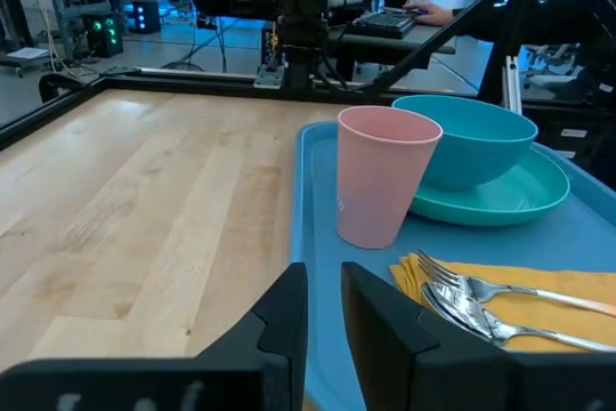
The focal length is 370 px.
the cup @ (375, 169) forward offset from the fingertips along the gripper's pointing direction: 18.6 cm
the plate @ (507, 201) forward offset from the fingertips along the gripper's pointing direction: 29.8 cm
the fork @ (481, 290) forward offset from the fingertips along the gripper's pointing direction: 15.1 cm
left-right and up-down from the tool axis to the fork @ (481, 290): 14.2 cm right, 10.1 cm down
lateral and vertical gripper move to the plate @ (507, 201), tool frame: 23.9 cm right, 7.8 cm down
